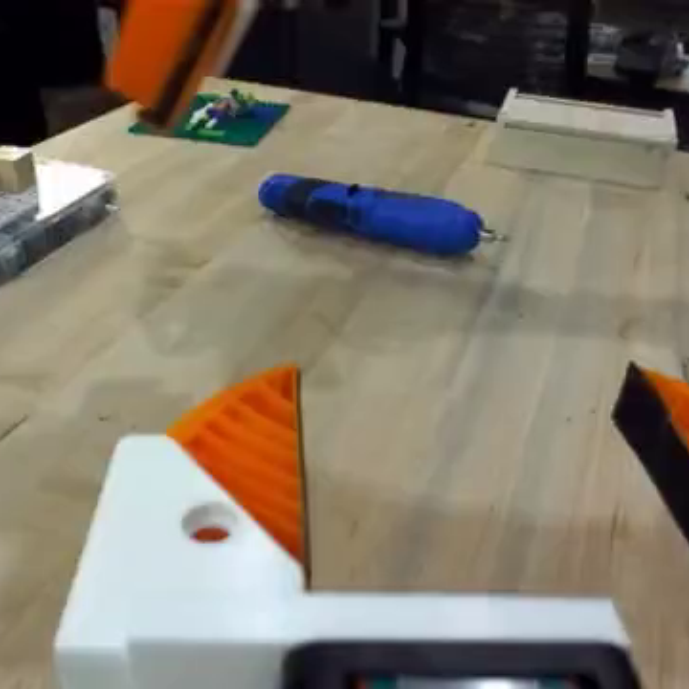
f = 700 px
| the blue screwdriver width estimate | 46 millimetres. |
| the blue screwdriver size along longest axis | 207 millimetres. |
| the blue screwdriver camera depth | 598 millimetres. |
